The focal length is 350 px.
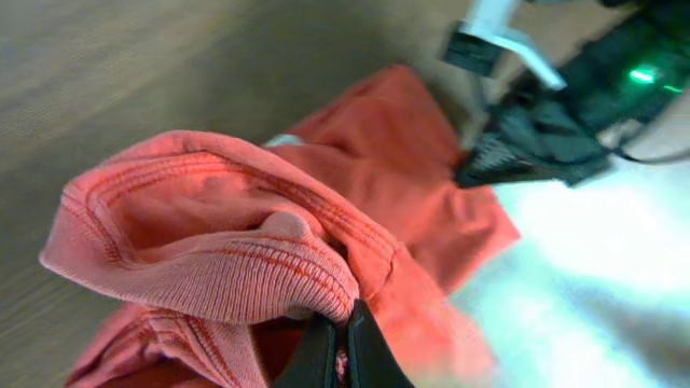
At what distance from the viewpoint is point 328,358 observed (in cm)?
6.5

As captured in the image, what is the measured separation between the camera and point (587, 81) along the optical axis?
8.18 inches

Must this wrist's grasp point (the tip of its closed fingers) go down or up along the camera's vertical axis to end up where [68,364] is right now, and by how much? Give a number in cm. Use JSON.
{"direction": "down", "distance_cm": 9.4}

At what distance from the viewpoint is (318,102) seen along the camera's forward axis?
12.09 inches

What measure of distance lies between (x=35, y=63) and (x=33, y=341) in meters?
0.212

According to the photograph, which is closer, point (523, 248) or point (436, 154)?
point (436, 154)

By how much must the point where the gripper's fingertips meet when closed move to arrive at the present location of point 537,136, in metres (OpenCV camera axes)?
(0.126, -0.072, 0.131)

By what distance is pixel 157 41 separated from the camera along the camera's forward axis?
0.944 feet

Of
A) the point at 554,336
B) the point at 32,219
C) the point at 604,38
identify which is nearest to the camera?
the point at 604,38

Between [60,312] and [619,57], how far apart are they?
16.18 inches

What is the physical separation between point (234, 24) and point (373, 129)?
0.496ft

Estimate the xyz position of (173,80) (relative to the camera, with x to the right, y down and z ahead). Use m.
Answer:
(-0.142, -0.095, 0.288)

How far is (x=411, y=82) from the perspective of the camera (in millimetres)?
306

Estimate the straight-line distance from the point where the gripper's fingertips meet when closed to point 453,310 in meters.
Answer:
0.234

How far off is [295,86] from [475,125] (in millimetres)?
171

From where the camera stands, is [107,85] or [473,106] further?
[473,106]

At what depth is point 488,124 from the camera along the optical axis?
25.1cm

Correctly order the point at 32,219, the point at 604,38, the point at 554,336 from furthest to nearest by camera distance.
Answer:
1. the point at 554,336
2. the point at 32,219
3. the point at 604,38

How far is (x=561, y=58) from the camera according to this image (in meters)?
0.354

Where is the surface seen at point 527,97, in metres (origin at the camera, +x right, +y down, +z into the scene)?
(0.119, -0.063, 0.226)

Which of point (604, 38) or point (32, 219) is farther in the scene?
point (32, 219)

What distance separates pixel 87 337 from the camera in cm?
26.3

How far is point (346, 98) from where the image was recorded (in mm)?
299

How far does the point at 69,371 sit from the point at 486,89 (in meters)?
0.421

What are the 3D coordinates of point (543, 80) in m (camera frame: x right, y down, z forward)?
(0.125, -0.072, 0.218)

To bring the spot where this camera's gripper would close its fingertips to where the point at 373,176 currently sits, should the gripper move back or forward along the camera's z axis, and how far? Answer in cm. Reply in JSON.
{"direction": "forward", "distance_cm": 18.8}

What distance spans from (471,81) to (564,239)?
0.179 meters
